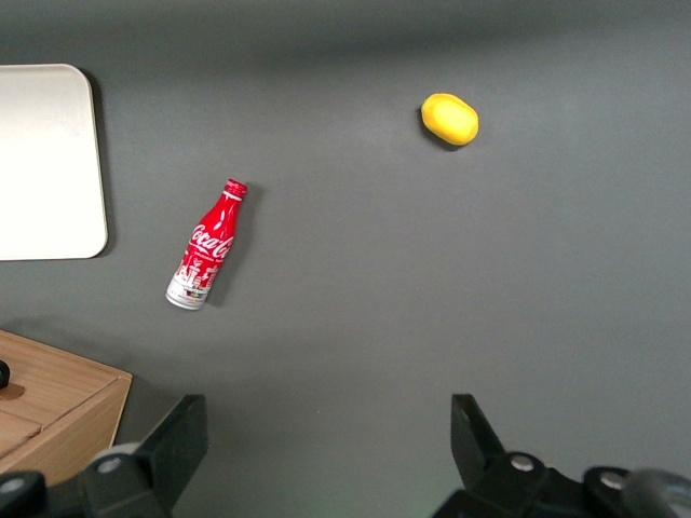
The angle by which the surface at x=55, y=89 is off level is 0°.
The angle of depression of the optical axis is 83°.
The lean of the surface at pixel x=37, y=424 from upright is 1°.
